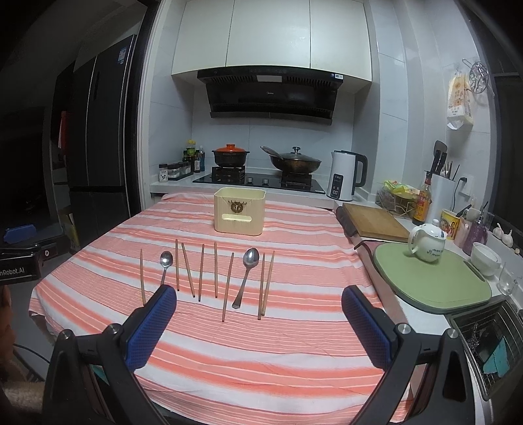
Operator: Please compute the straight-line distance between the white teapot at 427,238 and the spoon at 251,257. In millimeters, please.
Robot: 465 mm
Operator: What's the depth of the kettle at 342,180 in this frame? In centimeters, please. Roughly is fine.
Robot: 89 cm
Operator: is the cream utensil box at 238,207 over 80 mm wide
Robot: yes
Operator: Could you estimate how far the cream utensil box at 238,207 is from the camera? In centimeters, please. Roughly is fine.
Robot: 62 cm
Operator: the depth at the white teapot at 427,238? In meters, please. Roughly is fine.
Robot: 0.37 m
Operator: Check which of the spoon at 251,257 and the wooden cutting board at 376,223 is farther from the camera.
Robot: the wooden cutting board
